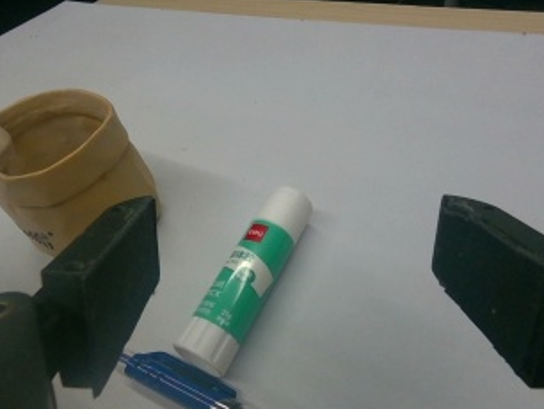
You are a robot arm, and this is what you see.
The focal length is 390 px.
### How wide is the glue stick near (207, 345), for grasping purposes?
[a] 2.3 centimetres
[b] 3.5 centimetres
a

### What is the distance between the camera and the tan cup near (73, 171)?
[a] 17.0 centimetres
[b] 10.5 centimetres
a

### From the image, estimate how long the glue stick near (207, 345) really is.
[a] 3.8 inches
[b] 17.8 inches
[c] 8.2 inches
a

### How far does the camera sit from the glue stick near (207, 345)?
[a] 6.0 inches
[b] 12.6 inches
a

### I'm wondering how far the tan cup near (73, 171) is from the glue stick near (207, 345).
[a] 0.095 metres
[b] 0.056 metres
a

